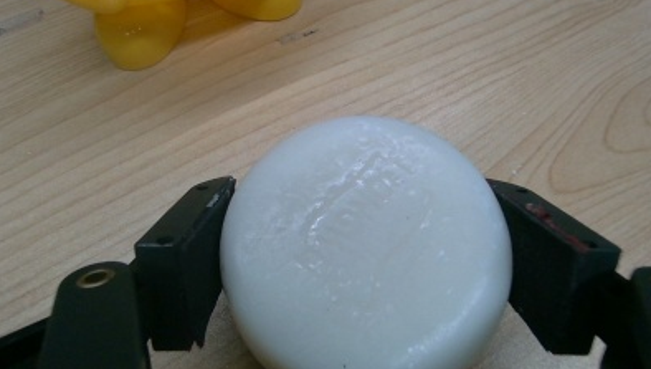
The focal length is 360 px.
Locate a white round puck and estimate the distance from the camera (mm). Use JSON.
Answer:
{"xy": [364, 249], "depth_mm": 72}

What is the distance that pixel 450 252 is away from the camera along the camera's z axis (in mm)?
72

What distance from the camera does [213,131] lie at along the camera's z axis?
132mm

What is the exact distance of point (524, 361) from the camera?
9.9 cm

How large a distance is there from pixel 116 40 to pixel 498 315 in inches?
6.14

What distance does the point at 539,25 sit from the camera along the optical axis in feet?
0.519

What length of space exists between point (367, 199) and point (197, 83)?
10.0 centimetres

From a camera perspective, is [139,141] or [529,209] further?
[139,141]

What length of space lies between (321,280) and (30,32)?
0.177 m

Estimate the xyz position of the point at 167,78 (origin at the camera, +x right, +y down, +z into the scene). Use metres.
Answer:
(-0.064, -0.043, 0.143)

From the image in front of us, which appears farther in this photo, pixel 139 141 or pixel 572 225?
pixel 139 141

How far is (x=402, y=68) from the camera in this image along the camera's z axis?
14.6 cm

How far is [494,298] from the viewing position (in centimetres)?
7.0

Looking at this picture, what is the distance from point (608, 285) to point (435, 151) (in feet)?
0.132

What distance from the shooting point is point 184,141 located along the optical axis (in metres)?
0.130

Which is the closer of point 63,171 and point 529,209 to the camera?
point 529,209

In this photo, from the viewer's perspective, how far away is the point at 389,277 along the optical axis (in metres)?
0.070

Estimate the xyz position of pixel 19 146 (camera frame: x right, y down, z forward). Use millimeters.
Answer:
(-112, -14, 128)
